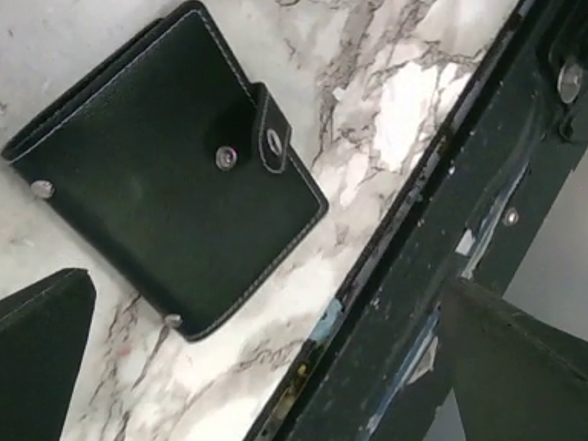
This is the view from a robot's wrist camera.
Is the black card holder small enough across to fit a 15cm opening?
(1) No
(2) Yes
(2)
